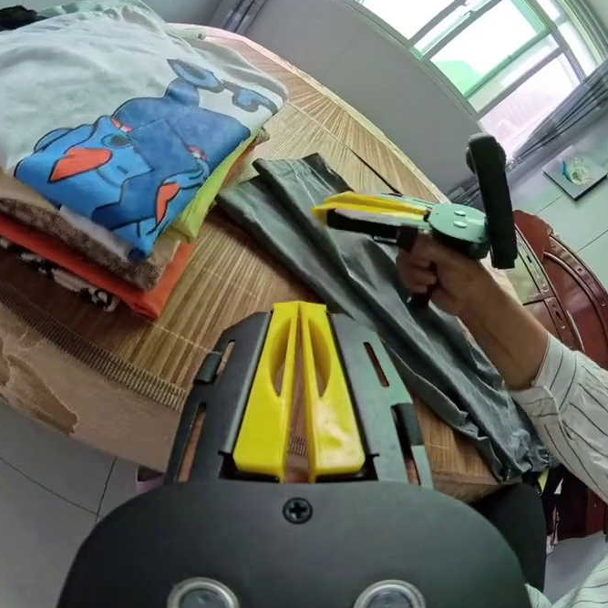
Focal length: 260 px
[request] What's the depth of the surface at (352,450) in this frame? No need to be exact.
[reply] 63mm or so.
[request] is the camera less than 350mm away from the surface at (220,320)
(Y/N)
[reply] Y.
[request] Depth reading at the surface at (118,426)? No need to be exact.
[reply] Around 172mm.
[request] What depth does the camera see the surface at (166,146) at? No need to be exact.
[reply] Depth: 135mm.
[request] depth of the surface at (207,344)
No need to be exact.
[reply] About 205mm.
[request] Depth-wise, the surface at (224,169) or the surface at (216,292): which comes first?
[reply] The surface at (224,169), it seems.
